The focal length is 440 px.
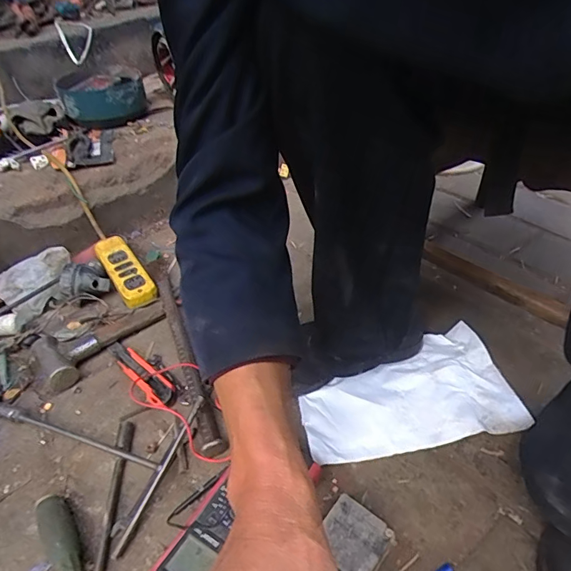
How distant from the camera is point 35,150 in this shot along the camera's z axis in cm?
94.4

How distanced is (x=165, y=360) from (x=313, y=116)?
492 mm

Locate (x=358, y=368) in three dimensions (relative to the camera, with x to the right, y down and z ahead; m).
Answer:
(0.091, 0.102, 0.543)

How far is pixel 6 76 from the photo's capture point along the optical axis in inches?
42.25

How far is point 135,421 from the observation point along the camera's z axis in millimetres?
586

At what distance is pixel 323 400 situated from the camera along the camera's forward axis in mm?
572

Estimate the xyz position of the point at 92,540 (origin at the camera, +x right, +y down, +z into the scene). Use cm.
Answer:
(-20.9, 27.6, 47.6)

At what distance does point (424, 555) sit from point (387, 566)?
39 mm

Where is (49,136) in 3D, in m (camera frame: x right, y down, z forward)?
(-0.537, -0.338, 0.997)

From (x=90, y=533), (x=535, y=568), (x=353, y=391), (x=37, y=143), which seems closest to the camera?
(x=535, y=568)

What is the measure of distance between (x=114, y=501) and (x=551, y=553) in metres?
0.446

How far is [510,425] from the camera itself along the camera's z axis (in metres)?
0.532

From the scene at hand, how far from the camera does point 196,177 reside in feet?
1.066

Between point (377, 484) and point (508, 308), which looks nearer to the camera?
point (377, 484)

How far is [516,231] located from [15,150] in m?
1.043

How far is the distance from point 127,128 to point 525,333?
93.2 centimetres

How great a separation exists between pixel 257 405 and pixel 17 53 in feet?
4.146

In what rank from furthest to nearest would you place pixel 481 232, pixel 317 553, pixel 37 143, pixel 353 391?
pixel 37 143, pixel 481 232, pixel 353 391, pixel 317 553

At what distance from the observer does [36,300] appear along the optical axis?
2.592ft

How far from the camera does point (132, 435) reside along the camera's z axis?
1.850 feet

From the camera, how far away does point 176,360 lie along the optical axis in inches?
26.41

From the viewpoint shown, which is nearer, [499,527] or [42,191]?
[499,527]

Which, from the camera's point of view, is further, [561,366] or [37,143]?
[37,143]
